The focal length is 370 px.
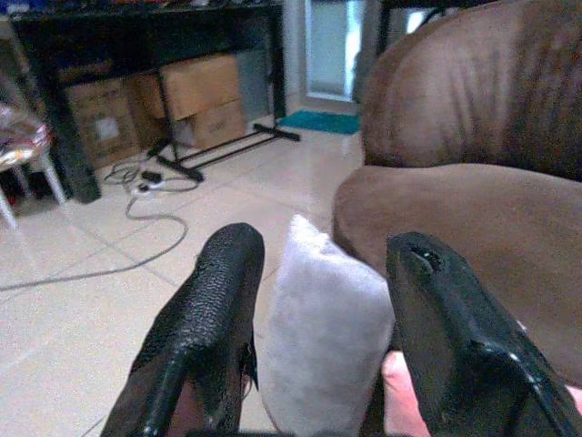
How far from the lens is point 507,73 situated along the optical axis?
2.646 feet

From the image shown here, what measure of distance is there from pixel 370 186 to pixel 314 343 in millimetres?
348

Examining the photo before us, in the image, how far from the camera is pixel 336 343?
1.801 ft

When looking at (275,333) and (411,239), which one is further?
(275,333)

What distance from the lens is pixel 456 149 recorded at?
0.867m

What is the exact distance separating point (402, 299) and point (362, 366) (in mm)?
501

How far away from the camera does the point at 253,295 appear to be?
87 millimetres

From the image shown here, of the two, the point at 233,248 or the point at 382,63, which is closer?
the point at 233,248

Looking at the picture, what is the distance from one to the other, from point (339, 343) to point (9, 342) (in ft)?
2.921

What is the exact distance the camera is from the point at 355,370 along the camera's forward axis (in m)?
0.549

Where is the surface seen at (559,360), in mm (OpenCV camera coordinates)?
(306, 165, 428)

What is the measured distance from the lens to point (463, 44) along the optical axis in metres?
0.810

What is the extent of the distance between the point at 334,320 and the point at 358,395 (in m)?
0.130

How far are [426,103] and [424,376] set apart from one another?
826 millimetres

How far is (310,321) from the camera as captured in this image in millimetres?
572

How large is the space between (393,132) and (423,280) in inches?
31.36

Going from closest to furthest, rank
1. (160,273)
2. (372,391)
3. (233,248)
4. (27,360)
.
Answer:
(233,248)
(372,391)
(27,360)
(160,273)

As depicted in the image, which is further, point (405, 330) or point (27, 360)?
point (27, 360)

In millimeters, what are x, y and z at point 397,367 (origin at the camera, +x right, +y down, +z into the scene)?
(125, 182, 453)

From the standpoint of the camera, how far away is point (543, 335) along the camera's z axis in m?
0.446

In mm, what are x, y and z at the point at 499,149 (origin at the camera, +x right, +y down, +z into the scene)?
(473, -161, 855)

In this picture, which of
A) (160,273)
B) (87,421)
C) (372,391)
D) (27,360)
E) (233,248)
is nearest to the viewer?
(233,248)

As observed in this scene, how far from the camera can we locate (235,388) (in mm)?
70
